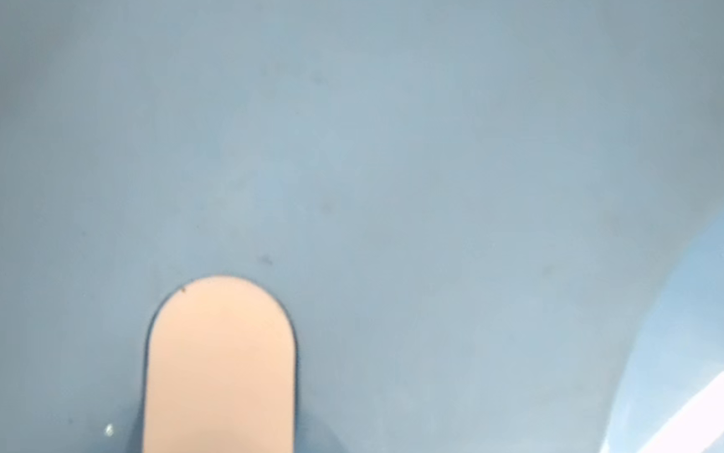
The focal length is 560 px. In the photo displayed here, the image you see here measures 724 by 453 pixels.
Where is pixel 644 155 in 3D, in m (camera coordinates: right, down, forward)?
(0.043, -0.010, 0.108)

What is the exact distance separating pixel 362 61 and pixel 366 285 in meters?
0.034

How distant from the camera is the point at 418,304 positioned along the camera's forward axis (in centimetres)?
9.9

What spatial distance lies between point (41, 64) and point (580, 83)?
0.089 m

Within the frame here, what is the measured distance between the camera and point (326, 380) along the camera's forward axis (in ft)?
0.308

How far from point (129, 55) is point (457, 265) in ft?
0.209

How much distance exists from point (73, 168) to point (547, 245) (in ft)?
0.262

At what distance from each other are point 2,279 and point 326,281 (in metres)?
0.056

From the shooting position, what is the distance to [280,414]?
8.2 cm

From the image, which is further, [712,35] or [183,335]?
[712,35]

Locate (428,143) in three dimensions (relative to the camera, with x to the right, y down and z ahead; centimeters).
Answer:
(0.9, -1.2, 10.1)

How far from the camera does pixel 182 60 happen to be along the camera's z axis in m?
0.094

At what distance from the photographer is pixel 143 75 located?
9.2 centimetres

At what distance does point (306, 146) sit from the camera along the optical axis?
0.097 metres

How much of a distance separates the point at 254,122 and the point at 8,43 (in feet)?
0.144

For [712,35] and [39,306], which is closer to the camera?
[39,306]

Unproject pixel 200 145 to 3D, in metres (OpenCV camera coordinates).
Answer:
(-0.027, -0.013, 0.093)

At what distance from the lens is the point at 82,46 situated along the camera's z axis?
90 millimetres

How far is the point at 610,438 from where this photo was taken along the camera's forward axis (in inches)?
4.10

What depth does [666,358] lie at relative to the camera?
0.107 meters

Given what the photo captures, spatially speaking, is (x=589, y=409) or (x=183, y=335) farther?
(x=589, y=409)
